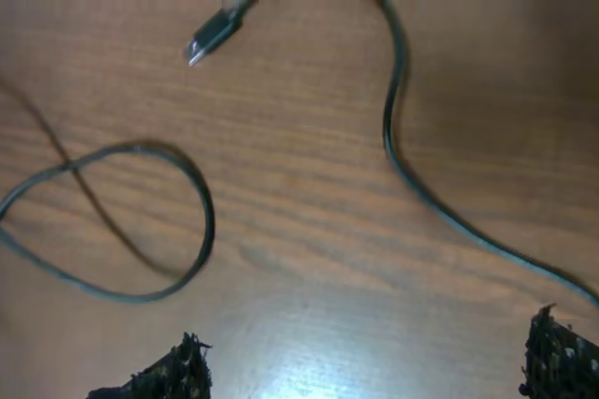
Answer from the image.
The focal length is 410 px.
Compute the lateral displacement of the small plug from the center of the fingertips. No need to be exact. 9 centimeters left.
how far is the small plug in front of gripper along the direction its pointing
No need to be exact. About 22 centimeters.
